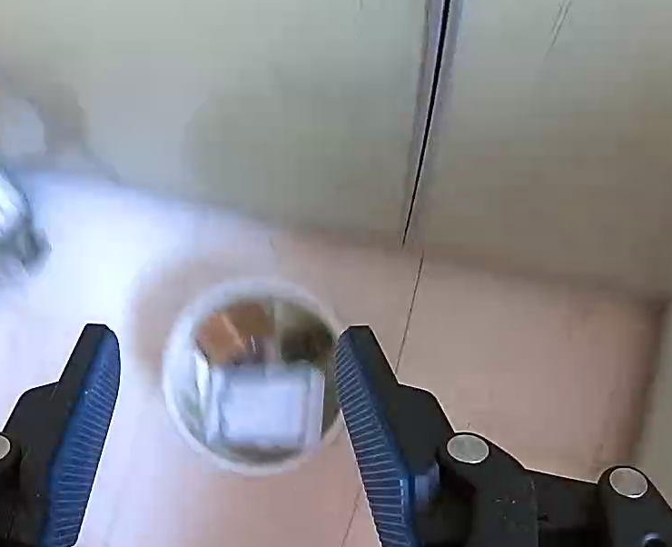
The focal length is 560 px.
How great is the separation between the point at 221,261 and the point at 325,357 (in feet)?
0.70

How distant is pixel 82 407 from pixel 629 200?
306 millimetres

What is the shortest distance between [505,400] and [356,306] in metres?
0.20

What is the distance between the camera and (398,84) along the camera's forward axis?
0.780 feet

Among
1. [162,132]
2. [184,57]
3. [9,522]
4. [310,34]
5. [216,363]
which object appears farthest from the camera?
[216,363]

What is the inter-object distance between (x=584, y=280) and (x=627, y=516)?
1.749 ft

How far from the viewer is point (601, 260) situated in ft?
1.48

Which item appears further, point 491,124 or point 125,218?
point 125,218

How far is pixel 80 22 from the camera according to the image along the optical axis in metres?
0.23

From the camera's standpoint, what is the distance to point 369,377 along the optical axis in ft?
0.33

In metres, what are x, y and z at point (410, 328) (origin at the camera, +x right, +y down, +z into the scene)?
(0.082, 0.061, 0.614)

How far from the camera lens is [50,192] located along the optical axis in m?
0.69

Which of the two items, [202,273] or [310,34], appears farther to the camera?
[202,273]

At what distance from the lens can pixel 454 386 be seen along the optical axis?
1.963ft

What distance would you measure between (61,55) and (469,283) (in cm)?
47.7

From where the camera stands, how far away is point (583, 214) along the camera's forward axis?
349 mm

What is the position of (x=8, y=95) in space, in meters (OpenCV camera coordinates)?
(-0.254, -0.137, 0.368)

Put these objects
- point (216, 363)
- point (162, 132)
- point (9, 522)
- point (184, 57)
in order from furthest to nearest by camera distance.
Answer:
point (216, 363)
point (162, 132)
point (184, 57)
point (9, 522)

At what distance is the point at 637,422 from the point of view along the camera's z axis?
56.9cm

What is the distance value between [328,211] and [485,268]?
8.04 inches

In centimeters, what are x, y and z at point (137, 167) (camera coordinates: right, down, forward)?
(-19.7, -10.5, 52.8)

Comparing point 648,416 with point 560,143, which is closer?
point 560,143

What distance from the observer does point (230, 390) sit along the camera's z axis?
52.4 cm
